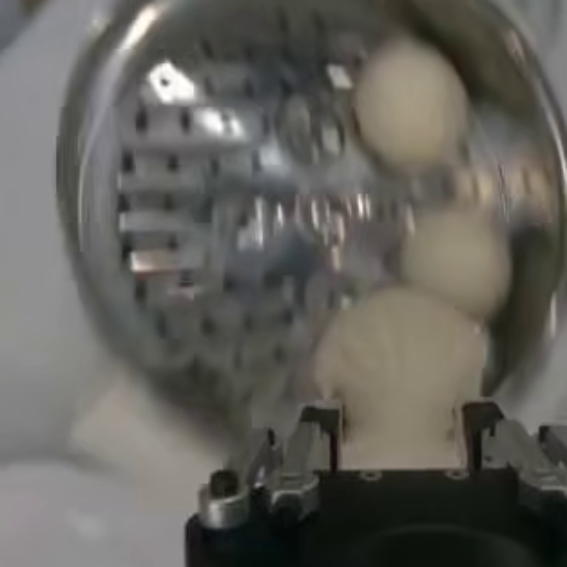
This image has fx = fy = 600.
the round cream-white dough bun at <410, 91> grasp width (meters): 0.074
